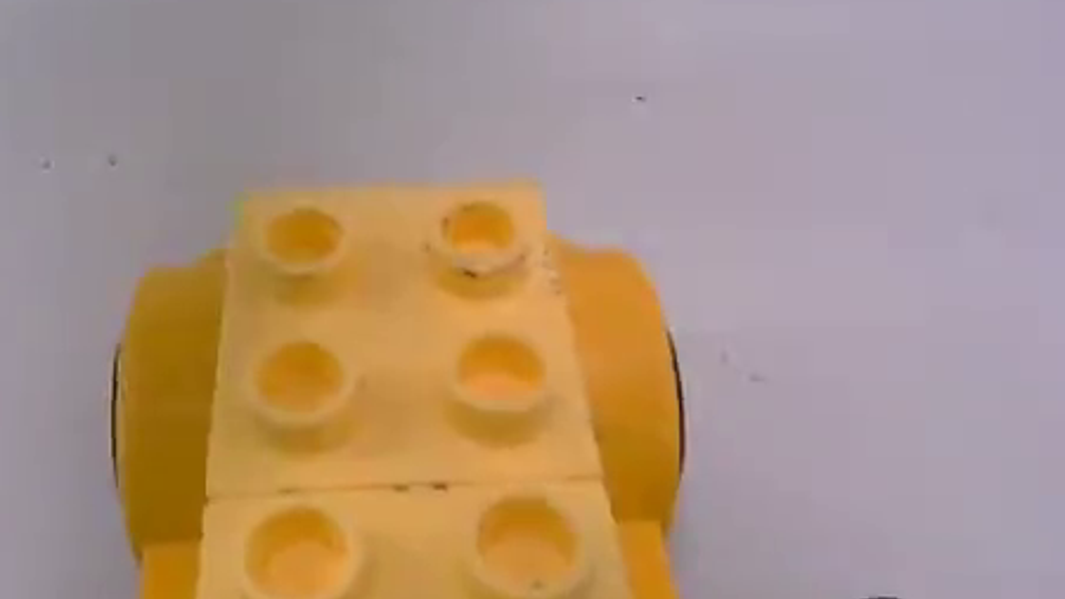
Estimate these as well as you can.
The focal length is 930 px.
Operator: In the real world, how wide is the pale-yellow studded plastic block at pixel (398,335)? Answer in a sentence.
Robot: The breadth of the pale-yellow studded plastic block at pixel (398,335) is about 3.1 cm.
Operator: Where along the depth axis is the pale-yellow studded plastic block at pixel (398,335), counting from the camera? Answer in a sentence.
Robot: Along the camera's viewing axis, the pale-yellow studded plastic block at pixel (398,335) is 8.3 cm out.
